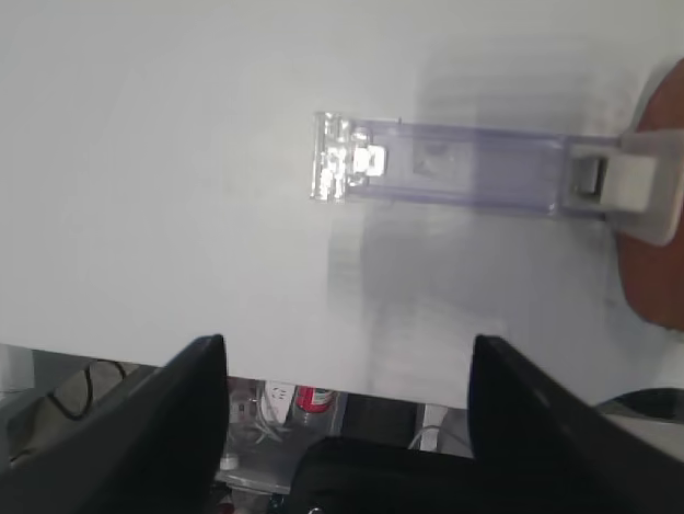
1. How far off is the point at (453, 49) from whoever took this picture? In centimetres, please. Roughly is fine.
about 22 cm
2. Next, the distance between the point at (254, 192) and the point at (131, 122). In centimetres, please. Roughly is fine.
about 7 cm
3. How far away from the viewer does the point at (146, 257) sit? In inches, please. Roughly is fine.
about 10 in
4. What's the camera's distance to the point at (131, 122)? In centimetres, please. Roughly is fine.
about 25 cm
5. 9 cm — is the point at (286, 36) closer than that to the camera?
no
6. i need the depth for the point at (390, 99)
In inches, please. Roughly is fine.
about 9 in
